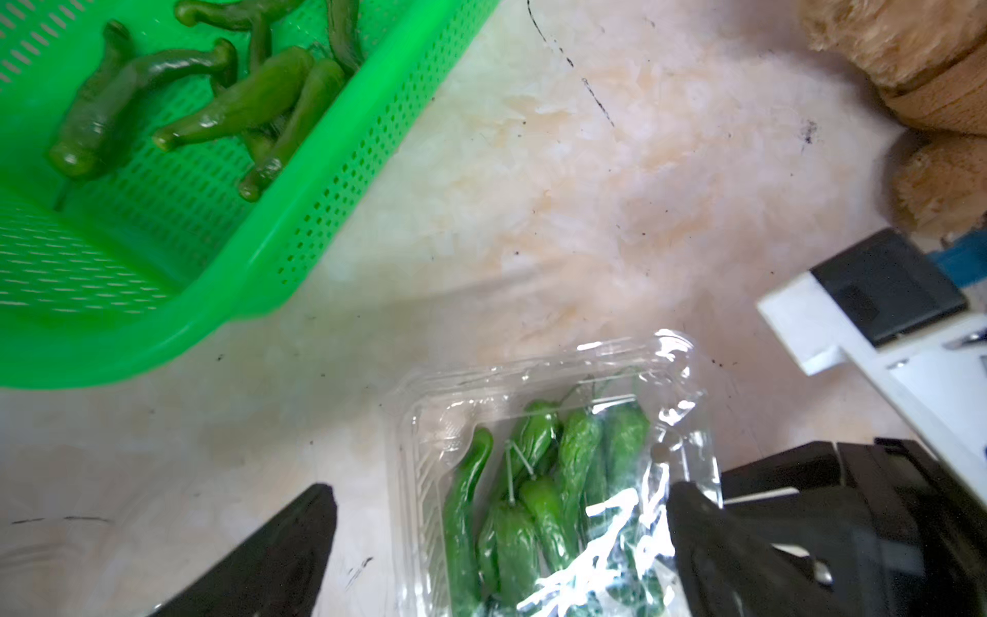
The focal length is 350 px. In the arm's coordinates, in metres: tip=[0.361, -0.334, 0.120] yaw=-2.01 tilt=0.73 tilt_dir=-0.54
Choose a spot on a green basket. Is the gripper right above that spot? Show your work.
Green basket: pixel (159, 258)
Going straight down, the gripper lands at: (479, 452)
Gap right in the image ≈ -0.185 m
Gap up in the image ≈ 0.100 m
Image right, in the arm's axes = (cos(yaw), sin(yaw)) = (cos(-2.01), sin(-2.01)) = (-0.425, -0.905)
Image up, in the arm's axes = (-sin(yaw), cos(yaw)) = (0.905, -0.425)
Move = gap right × image right + gap up × image up = -0.185 × (-0.425, -0.905) + 0.100 × (0.905, -0.425) = (0.169, 0.125) m
Goal = tip + move = (0.361, -0.334) + (0.169, 0.125) = (0.530, -0.209) m
Length of the move = √(0.169² + 0.125²) = 0.210 m
Lined up (within 0.02 m)? 0.210 ≥ 0.02, so no
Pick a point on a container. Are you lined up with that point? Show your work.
Container: pixel (608, 570)
Going straight down, the gripper lands at: (479, 452)
Gap right in the image ≈ 0.062 m
Gap up in the image ≈ -0.049 m
Image right, in the arm's axes = (cos(yaw), sin(yaw)) = (cos(-2.01), sin(-2.01)) = (-0.425, -0.905)
Image up, in the arm's axes = (-sin(yaw), cos(yaw)) = (0.905, -0.425)
Move = gap right × image right + gap up × image up = 0.062 × (-0.425, -0.905) + (-0.049) × (0.905, -0.425) = (-0.071, -0.035) m
Goal = tip + move = (0.361, -0.334) + (-0.071, -0.035) = (0.290, -0.369) m
Length of the move = √((-0.071)² + (-0.035)²) = 0.079 m
Lined up (within 0.02 m)? 0.079 ≥ 0.02, so no
